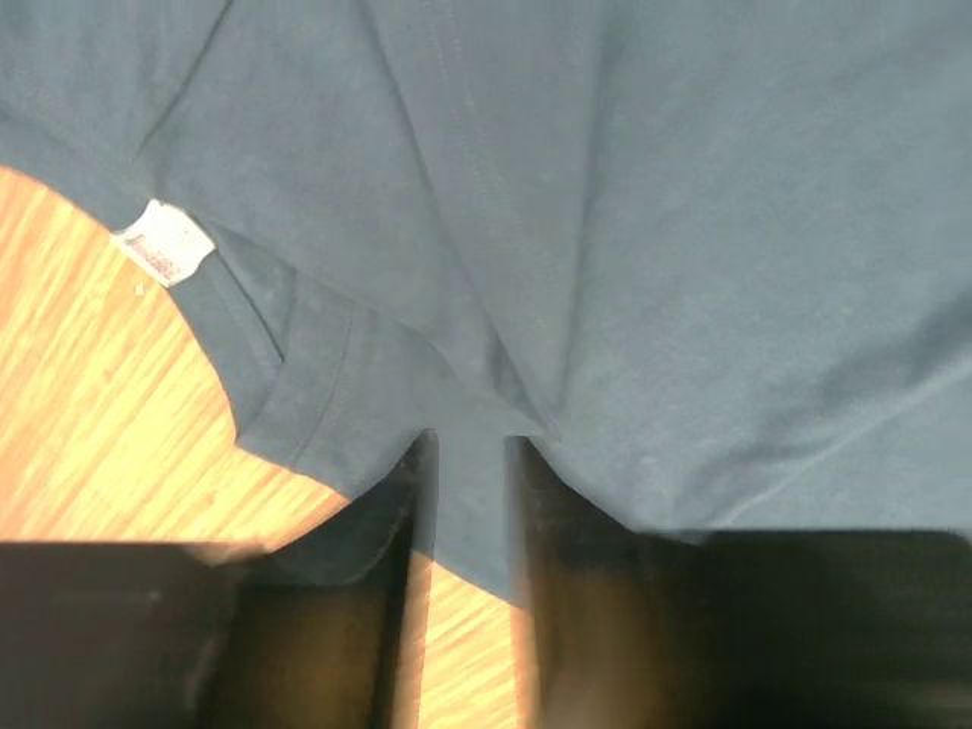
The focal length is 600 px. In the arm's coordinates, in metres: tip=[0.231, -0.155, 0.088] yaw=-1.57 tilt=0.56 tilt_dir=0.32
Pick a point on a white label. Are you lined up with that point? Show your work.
White label: pixel (163, 242)
Going straight down, the gripper lands at: (514, 350)
Error right in the image: about -0.135 m
Error up in the image: about 0.036 m
Image right, in the arm's axes = (cos(yaw), sin(yaw)) = (cos(-1.57), sin(-1.57)) = (0.001, -1.000)
Image up, in the arm's axes = (-sin(yaw), cos(yaw)) = (1.000, 0.001)
Move = error right * image right + error up * image up = -0.135 * (0.001, -1.000) + 0.036 * (1.000, 0.001) = (0.036, 0.135) m
Target = tip + move = (0.231, -0.155) + (0.036, 0.135) = (0.267, -0.020) m
Length of the move = sqrt(0.036^2 + 0.135^2) = 0.140 m
Lined up (within 0.02 m)? 0.140 >= 0.02, so no
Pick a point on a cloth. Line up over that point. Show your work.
Cloth: pixel (653, 239)
Going straight down, the gripper lands at: (514, 350)
Error right in the image: about 0.045 m
Error up in the image: about 0.042 m
Image right, in the arm's axes = (cos(yaw), sin(yaw)) = (cos(-1.57), sin(-1.57)) = (0.001, -1.000)
Image up, in the arm's axes = (-sin(yaw), cos(yaw)) = (1.000, 0.001)
Move = error right * image right + error up * image up = 0.045 * (0.001, -1.000) + 0.042 * (1.000, 0.001) = (0.042, -0.045) m
Target = tip + move = (0.231, -0.155) + (0.042, -0.045) = (0.273, -0.200) m
Length of the move = sqrt(0.042^2 + (-0.045)^2) = 0.062 m
Lined up already (within 0.02 m)? 0.062 >= 0.02, so no
